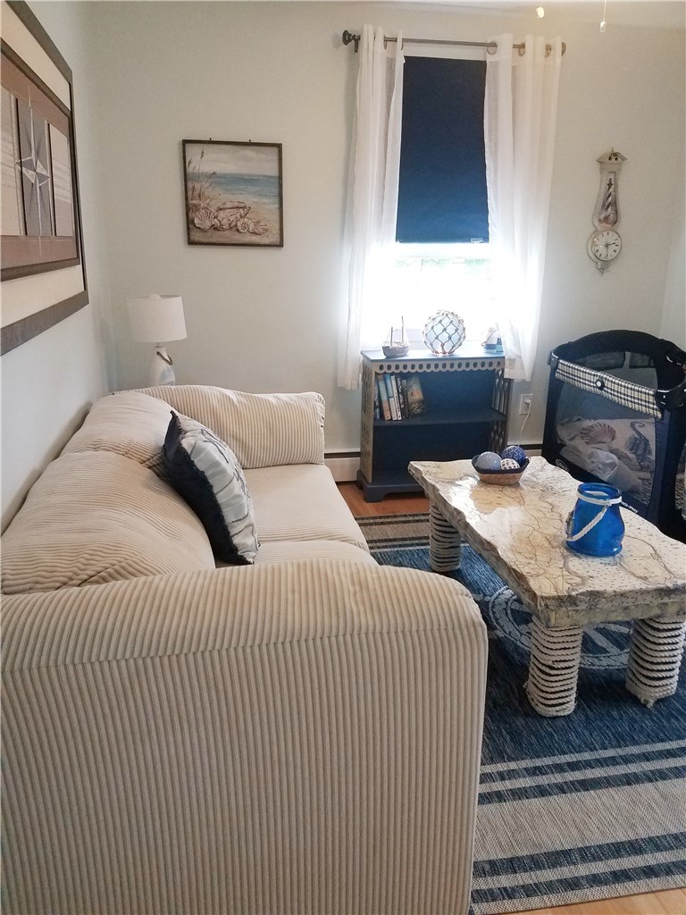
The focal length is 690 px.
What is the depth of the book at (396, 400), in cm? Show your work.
Opposite edges: (395, 375), (398, 420)
Real span ≈ 22.9 cm
Span in the image = √((398 - 395)² + (420 - 375)²) = 45 px
Distance from the camera = focal length × real span / span in the image = 690 × 22.9 / 45 = 351.1 cm
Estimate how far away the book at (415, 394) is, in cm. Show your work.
Opposite edges: (411, 376), (417, 415)
Real span ≈ 20.3 cm
Span in the image = √((417 - 411)² + (415 - 376)²) = 39 px
Distance from the camera = focal length × real span / span in the image = 690 × 20.3 / 39 = 359.2 cm
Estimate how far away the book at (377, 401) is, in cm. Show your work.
Opposite edges: (376, 376), (378, 420)
Real span ≈ 22.4 cm
Span in the image = √((378 - 376)² + (420 - 376)²) = 44 px
Distance from the camera = focal length × real span / span in the image = 690 × 22.4 / 44 = 351.3 cm
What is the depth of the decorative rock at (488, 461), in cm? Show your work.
Opposite edges: (471, 462), (501, 462)
Real span ≈ 10.9 cm
Span in the image = 501 - 471 = 30 px
Distance from the camera = focal length × real span / span in the image = 690 × 10.9 / 30 = 250.7 cm
